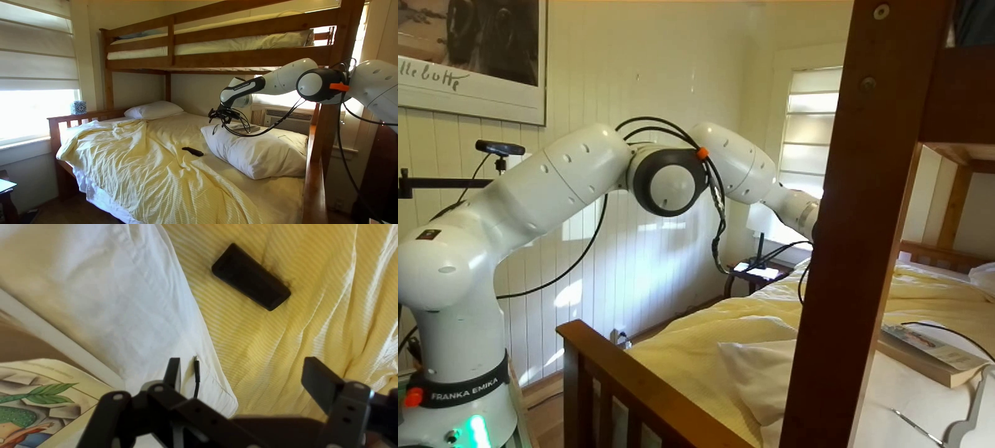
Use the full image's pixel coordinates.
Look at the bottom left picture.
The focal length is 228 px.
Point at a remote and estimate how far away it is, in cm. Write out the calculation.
Position in the image: (251, 277)
Edge pixels: (241, 292), (262, 267)
Size in pixels = √((262 − 241)² + (292 − 267)²) = 33 px
Physical size ≈ 5.3 cm
Distance = focal length × physical size / size in pixels = 228 × 5.3 / 33 = 36.6 cm
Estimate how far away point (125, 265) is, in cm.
17.3
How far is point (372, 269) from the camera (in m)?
0.45
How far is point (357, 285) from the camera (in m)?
0.47
